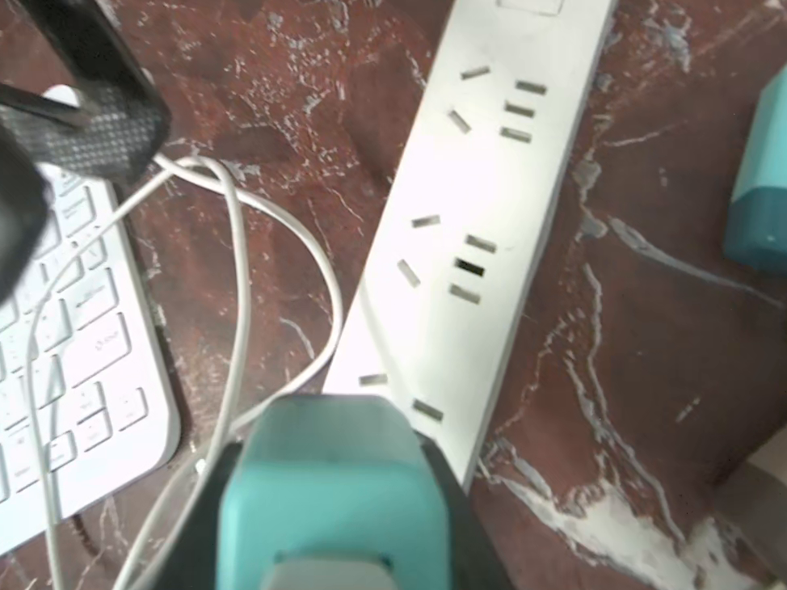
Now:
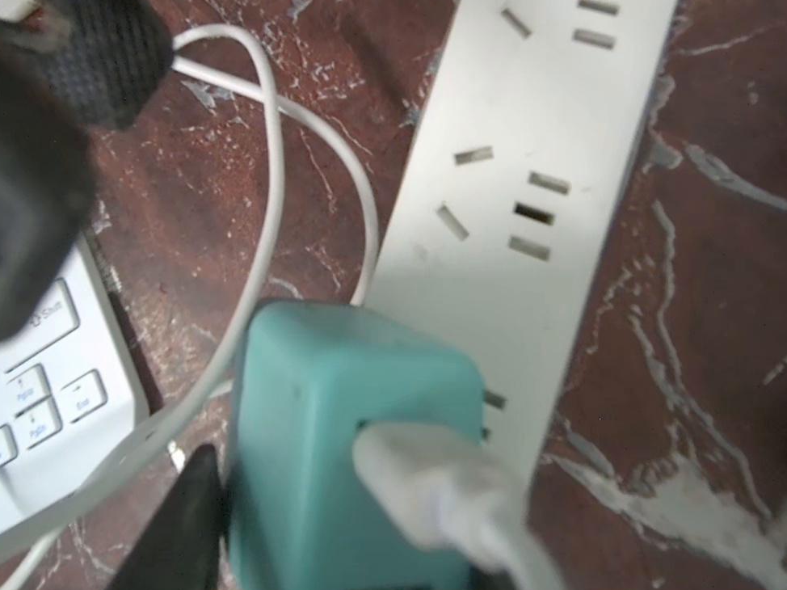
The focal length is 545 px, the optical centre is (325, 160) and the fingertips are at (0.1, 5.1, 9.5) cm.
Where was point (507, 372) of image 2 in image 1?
[444, 393]
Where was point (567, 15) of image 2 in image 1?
[496, 117]
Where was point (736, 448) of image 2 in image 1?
[653, 477]
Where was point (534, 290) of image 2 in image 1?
[467, 328]
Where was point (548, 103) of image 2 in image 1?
[481, 182]
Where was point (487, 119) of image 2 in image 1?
[436, 194]
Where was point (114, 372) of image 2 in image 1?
[155, 391]
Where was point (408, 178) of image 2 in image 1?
[377, 240]
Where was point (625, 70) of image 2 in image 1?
[539, 159]
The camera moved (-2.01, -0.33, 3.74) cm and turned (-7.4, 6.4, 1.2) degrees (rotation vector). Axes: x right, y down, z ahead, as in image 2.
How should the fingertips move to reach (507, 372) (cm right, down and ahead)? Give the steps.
Same point in image 1: (444, 393)
Lens distortion: small
Without the rotation = (444, 393) rotated by (7.4, -6.4, -1.2) degrees = (381, 309)
Shift in x = 381 - 507 = -126 px
Pixels from centre = 381 - 325 = 56 px
Depth = (focal length × move right - pixels from centre × move ahead) / shift = (545 × (-2.01) - 56 × 3.74) / (-126) = (-1095.45 - 209.44) / (-126) = -1304.89 / (-126) = 10.4 cm
Right of the camera ≈ 3.5 cm
Down from the camera ≈ 3.8 cm
From the fingertips = (right, down, depth) - fingertips = (3.5, 3.8, 10.4) - (0.1, 5.1, 9.5) = (3.4, -1.3, 0.9) cm
Would the fingertips close on that exact spot? maybe
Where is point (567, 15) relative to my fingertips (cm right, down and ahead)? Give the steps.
Same point in image 1: (496, 117)
Lens distortion: small
Without the rotation = (496, 117) rotated by (7.4, -6.4, -1.2) degrees = (432, 44)
Shift in x = 432 - 567 = -135 px
Pixels from centre = 432 - 325 = 107 px
Depth = (focal length × move right - pixels from centre × move ahead) / shift = (545 × (-2.01) - 107 × 3.74) / (-135) = (-1095.45 - 400.18) / (-135) = -1495.63 / (-135) = 11.1 cm
Right of the camera ≈ 4.9 cm
Down from the camera ≈ -2.8 cm
From the fingertips = (right, down, depth) - fingertips = (4.9, -2.8, 11.1) - (0.1, 5.1, 9.5) = (4.8, -7.9, 1.6) cm
Would the fingertips close on that exact spot? no
